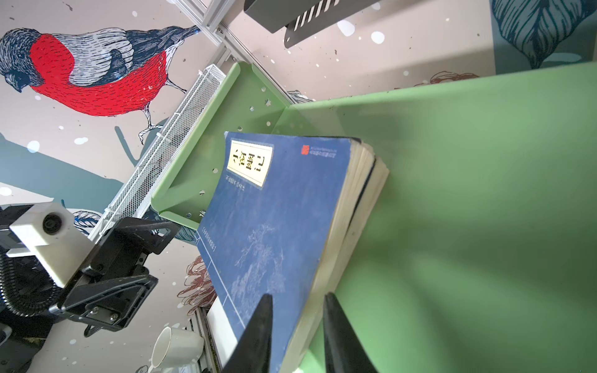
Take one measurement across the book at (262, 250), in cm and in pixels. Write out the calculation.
Actual size ≈ 12.9 cm
Edge pixels: (230, 323), (314, 137)
Size in the image = sqrt((314 - 230)^2 + (323 - 137)^2) = 204 px
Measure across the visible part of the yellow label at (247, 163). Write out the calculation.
Actual size ≈ 3.1 cm
Edge pixels: (245, 178), (252, 143)
Size in the image = sqrt((252 - 245)^2 + (178 - 143)^2) = 36 px
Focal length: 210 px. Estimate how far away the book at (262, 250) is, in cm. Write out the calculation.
Depth = focal length * actual size / size in the image = 210 * 12.9 / 204 = 13.3 cm
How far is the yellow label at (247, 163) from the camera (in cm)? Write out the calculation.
Depth = focal length * actual size / size in the image = 210 * 3.1 / 36 = 18.1 cm
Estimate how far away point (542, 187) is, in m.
0.089
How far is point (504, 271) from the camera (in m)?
0.086
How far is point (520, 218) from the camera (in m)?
0.090
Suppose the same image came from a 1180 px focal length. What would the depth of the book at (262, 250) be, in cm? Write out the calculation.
Depth = focal length * actual size / size in the image = 1180 * 12.9 / 204 = 74.6 cm
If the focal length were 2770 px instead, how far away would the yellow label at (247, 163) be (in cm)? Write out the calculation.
Depth = focal length * actual size / size in the image = 2770 * 3.1 / 36 = 238.5 cm
